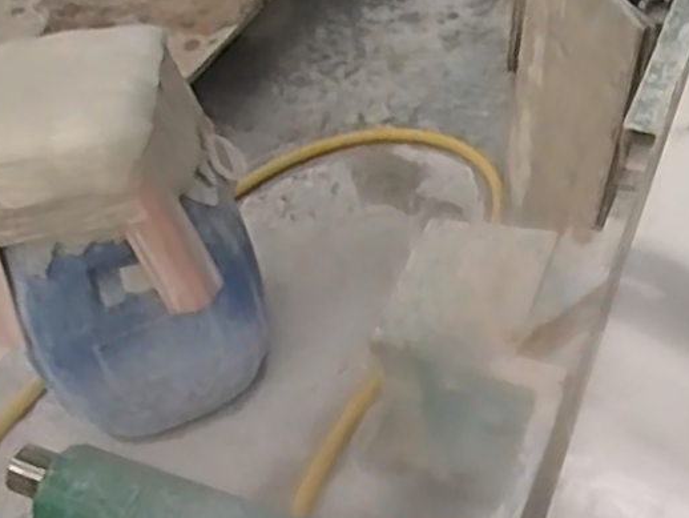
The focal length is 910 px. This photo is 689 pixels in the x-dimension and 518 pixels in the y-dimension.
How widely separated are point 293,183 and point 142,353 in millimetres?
682

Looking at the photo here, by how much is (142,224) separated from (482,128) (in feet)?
3.562

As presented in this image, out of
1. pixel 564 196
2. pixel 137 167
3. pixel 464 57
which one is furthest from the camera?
pixel 464 57

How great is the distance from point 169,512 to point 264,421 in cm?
85.3

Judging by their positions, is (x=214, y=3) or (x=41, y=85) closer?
(x=41, y=85)

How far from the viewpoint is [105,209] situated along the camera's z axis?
125.8 cm

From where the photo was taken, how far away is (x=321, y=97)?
2.266 meters

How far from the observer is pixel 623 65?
1198 millimetres

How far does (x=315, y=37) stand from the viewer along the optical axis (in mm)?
2422

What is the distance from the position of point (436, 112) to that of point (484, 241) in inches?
34.26

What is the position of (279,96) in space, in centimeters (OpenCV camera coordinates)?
(-15.9, -40.6, 229.5)

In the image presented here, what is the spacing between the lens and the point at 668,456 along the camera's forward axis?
0.635 metres

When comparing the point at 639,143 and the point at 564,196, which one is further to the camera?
the point at 564,196

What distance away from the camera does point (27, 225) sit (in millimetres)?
1284

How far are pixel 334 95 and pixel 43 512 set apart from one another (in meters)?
1.559

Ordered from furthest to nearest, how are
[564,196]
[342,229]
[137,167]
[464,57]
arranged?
1. [464,57]
2. [342,229]
3. [564,196]
4. [137,167]

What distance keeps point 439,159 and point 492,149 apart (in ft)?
0.585

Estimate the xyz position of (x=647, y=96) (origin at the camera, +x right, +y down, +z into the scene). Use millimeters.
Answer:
(334, -179, 977)

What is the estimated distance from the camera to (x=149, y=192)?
126.3 cm

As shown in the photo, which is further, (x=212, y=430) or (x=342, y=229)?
(x=342, y=229)

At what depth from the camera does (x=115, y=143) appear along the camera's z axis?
121.7cm

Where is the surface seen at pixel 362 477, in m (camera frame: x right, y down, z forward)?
(0.032, 0.372, 1.546)

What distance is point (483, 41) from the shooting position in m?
2.300
